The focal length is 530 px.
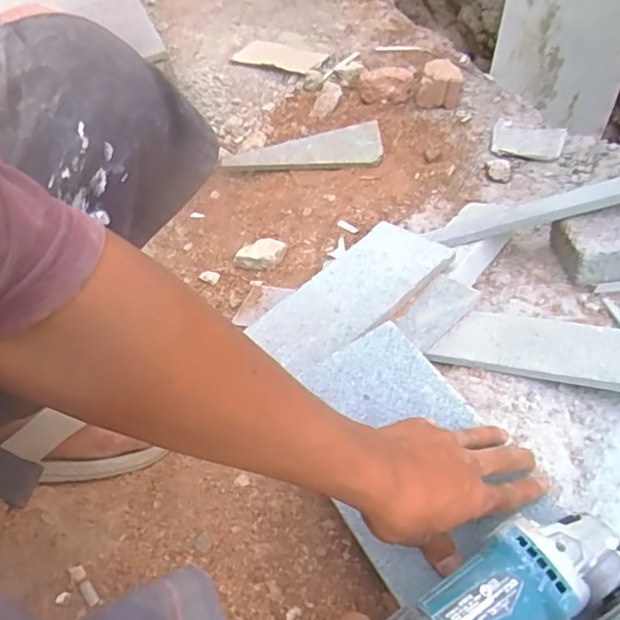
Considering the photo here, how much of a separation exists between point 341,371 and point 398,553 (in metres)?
0.174

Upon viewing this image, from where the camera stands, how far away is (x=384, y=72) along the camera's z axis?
42.64 inches

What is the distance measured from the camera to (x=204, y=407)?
26.2 centimetres

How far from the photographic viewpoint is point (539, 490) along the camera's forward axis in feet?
1.395

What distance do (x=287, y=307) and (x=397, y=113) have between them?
1.897 feet

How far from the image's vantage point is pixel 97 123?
0.949 feet

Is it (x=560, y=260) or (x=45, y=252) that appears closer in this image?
(x=45, y=252)

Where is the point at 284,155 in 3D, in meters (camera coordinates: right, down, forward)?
(-0.048, -0.287, 0.985)

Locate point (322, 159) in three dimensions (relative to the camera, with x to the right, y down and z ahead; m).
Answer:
(0.024, -0.281, 0.989)

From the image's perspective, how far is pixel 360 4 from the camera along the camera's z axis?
144.1 cm

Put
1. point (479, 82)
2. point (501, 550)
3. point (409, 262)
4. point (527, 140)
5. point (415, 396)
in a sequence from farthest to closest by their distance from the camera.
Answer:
point (479, 82), point (527, 140), point (409, 262), point (415, 396), point (501, 550)

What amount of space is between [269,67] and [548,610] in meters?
1.183

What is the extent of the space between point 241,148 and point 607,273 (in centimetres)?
67.7

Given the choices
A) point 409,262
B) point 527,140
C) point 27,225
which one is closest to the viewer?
point 27,225

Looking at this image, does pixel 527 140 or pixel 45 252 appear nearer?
pixel 45 252

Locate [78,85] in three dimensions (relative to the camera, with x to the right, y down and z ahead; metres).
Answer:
(-0.123, -0.120, 0.283)

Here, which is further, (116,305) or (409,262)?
(409,262)

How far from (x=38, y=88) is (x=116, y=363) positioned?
0.155 metres

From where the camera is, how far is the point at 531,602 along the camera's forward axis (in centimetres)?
32.9

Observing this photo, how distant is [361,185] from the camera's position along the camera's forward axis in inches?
37.36

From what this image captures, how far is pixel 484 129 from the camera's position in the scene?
0.991m

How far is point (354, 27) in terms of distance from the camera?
135.4 cm

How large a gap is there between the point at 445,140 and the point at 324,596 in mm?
816
